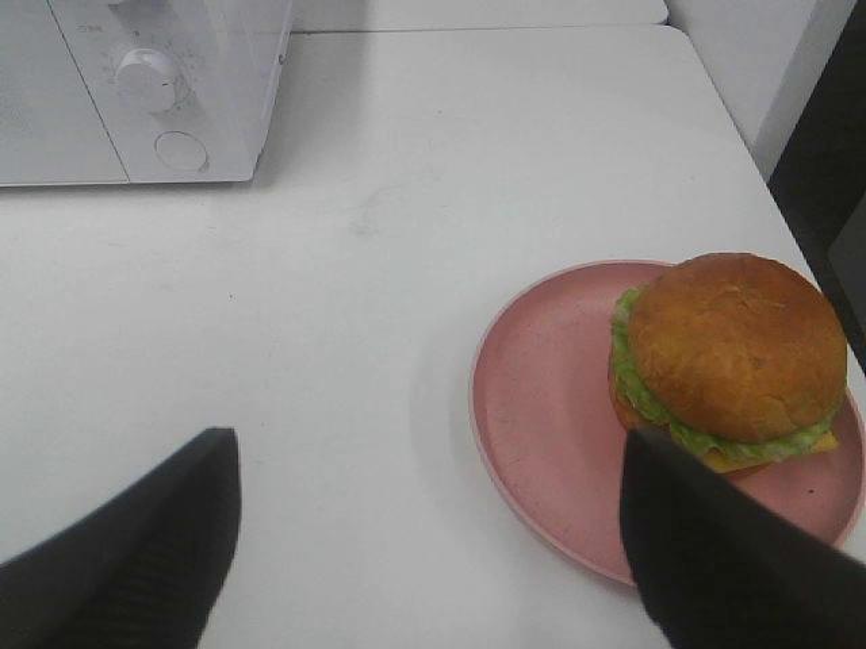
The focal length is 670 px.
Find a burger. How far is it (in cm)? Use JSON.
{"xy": [732, 356], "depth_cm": 31.3}
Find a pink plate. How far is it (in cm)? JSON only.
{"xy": [543, 391], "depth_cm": 40.0}
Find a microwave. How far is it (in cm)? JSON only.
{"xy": [149, 95], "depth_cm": 43.5}
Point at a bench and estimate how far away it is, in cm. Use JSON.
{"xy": [271, 340], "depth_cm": 43.1}
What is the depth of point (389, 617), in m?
0.322
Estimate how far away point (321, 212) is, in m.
0.508
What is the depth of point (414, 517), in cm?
35.4
